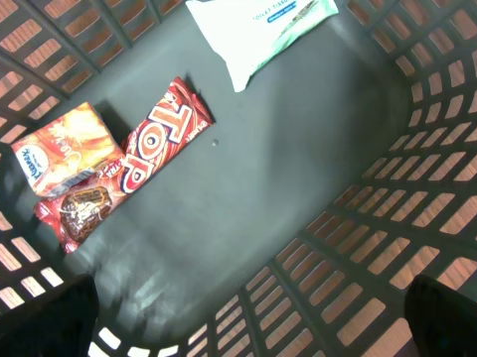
Operator: Ignore everything else; how wide is the orange snack pack located at <65, 152> (centimetres)?
Robot: ~6.2 cm.
